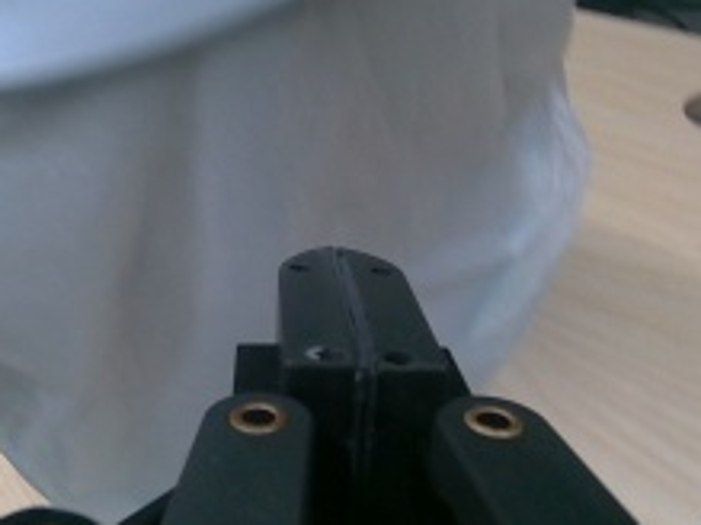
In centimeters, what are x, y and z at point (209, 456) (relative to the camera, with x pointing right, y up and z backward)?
(-1.4, -1.9, -6.6)

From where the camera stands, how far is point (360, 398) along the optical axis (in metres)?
0.08

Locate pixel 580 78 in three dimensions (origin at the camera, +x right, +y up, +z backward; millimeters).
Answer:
(162, 131, -517)

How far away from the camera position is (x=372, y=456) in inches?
3.23

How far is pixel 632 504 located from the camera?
29.7cm

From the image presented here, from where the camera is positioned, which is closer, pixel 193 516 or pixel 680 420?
pixel 193 516

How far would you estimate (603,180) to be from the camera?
437 mm

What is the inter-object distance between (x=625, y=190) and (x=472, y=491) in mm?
398

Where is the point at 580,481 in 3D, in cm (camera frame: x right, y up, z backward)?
(2.0, -2.0, -6.6)

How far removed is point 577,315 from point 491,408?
306 millimetres

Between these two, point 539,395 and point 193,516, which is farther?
point 539,395

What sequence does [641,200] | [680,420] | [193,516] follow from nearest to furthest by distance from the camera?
1. [193,516]
2. [680,420]
3. [641,200]

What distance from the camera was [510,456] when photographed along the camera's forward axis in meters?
0.07

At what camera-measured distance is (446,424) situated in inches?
2.91

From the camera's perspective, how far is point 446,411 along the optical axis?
76 mm

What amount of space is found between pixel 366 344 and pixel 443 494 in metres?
0.02

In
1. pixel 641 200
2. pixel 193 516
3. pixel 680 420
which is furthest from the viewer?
pixel 641 200

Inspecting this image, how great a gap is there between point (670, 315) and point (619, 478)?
0.10m

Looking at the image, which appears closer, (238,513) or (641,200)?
(238,513)

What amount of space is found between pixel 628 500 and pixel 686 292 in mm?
123

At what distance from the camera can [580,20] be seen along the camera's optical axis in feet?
1.89

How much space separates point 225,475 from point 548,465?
0.03 m

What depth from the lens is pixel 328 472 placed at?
0.268 ft
